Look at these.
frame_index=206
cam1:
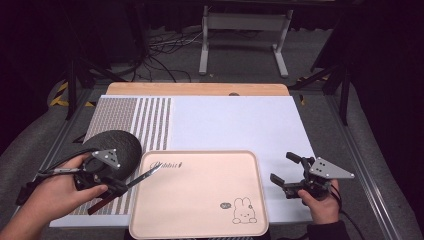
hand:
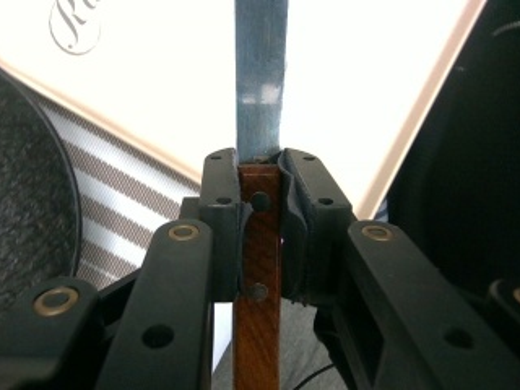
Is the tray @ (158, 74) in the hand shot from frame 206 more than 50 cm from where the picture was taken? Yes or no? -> No.
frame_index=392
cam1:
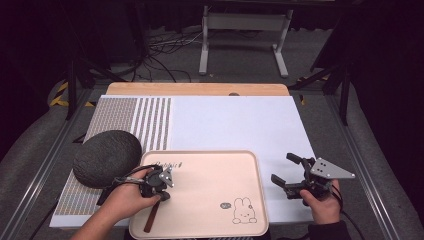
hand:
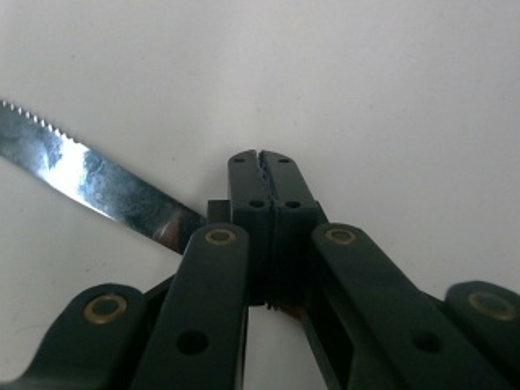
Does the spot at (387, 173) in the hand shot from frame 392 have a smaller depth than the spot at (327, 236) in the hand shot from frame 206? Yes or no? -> No.
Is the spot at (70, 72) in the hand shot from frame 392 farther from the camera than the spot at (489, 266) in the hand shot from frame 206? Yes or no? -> No.
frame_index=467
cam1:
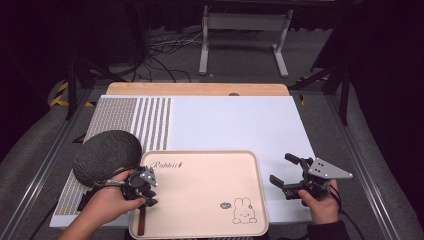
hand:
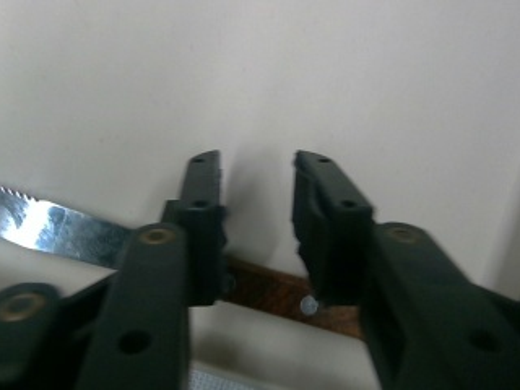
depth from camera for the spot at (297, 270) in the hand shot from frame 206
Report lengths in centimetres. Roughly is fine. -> 8
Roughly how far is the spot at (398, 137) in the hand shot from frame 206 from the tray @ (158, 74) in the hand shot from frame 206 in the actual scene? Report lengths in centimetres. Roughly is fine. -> 16
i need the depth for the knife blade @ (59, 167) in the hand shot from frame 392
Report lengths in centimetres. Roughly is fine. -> 10
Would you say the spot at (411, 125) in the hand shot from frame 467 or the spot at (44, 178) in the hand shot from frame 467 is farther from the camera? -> spot at (411, 125) in the hand shot from frame 467
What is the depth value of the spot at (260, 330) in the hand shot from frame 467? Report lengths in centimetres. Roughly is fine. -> 12
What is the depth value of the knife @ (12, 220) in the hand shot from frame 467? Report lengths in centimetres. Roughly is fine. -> 11
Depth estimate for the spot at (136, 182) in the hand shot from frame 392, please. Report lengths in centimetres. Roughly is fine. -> 10
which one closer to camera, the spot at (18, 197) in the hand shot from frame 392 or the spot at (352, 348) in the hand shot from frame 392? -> spot at (352, 348) in the hand shot from frame 392
